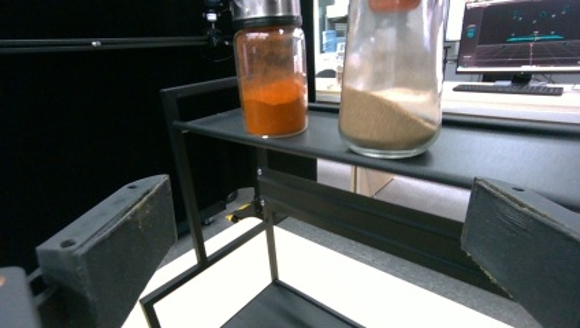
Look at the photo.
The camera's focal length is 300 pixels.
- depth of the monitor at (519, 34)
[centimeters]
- 159.2 centimeters.
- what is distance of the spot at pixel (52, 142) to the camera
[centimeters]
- 104.5 centimeters.
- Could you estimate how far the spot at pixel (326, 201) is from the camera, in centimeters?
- 34.3 centimeters.
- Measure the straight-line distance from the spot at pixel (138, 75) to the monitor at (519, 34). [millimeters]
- 1926 millimeters.
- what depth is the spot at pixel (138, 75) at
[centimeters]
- 122.9 centimeters.
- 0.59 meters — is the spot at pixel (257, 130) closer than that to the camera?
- Yes.
